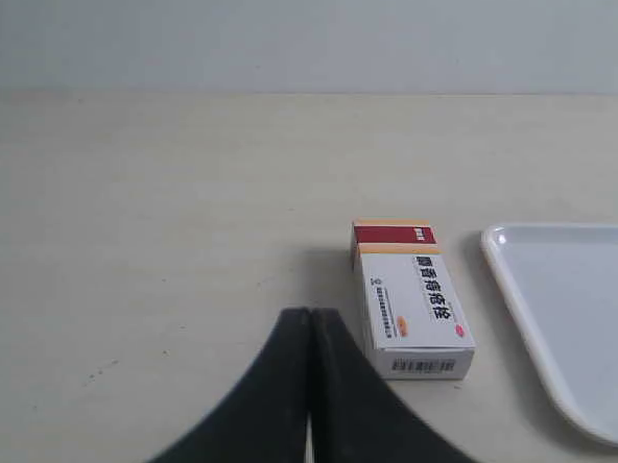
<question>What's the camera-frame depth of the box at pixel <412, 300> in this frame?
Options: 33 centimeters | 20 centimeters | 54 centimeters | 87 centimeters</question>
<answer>33 centimeters</answer>
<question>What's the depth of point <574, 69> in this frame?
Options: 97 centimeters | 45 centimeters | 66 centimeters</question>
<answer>66 centimeters</answer>
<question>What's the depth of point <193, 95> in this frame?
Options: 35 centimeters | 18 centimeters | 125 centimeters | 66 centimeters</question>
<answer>66 centimeters</answer>
